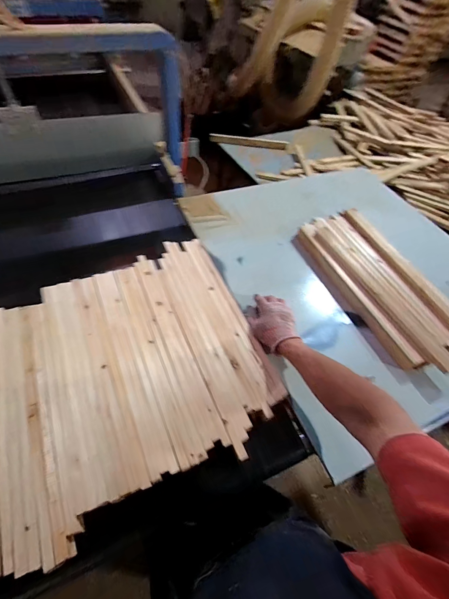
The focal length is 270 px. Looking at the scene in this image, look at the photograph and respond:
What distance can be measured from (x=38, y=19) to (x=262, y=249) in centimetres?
165.0

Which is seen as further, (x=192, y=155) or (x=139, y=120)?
(x=192, y=155)

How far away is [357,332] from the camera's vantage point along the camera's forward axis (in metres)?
0.69

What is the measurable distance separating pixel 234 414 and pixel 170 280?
1.197 feet

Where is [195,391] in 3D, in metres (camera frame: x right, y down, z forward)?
(-0.062, 0.189, 0.544)

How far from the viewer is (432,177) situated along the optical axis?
161.0 cm

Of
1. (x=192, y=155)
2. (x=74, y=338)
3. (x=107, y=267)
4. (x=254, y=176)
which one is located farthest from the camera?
(x=254, y=176)

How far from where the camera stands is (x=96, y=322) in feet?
2.00

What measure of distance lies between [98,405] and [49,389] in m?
0.11

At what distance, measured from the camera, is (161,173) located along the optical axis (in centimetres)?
106.5

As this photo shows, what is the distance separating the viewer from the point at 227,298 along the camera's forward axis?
693 millimetres

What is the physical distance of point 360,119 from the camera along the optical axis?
2.04 metres

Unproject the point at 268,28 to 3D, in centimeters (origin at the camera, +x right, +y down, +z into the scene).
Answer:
(27.3, -175.3, 186.9)

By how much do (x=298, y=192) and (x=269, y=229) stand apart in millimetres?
346

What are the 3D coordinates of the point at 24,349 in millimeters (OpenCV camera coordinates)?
(-427, 108, 549)

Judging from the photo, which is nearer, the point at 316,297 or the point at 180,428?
the point at 180,428

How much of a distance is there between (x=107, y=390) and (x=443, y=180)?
76.85 inches

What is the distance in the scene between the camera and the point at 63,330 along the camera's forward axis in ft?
1.92

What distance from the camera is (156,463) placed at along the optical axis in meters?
0.46

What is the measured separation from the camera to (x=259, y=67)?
81.59 inches

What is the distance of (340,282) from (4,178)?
1205 mm

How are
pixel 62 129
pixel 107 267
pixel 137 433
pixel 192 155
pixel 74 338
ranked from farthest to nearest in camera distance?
pixel 192 155 → pixel 62 129 → pixel 107 267 → pixel 74 338 → pixel 137 433

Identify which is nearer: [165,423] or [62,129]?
[165,423]
